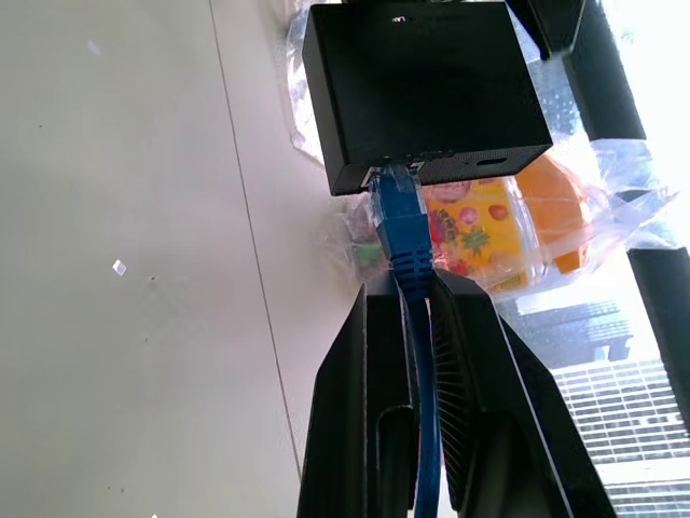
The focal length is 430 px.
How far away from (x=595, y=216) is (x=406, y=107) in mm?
354

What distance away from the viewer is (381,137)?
3.75 inches

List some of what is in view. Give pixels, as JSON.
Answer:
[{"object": "blue Ethernet cable", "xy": [401, 233]}]

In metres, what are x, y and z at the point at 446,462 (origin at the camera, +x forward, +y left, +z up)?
(0.072, -0.018, -0.035)

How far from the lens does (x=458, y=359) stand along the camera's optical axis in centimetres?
6.8

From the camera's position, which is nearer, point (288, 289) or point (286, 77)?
point (288, 289)

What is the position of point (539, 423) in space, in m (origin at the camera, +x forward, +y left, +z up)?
(0.061, -0.029, -0.024)

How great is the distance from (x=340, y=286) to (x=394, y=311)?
0.343 meters

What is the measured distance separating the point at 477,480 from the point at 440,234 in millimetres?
332

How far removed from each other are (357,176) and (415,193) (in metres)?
0.015

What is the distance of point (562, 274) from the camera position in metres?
0.404

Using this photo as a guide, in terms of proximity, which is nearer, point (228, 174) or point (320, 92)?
point (320, 92)

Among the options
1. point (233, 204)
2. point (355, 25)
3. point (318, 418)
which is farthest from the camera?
point (233, 204)

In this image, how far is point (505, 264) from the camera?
0.384 meters

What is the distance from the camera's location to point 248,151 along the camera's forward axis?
0.342 meters

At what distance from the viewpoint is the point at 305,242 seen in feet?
1.262

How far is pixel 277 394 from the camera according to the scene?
0.267m

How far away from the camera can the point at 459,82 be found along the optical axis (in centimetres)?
9.9
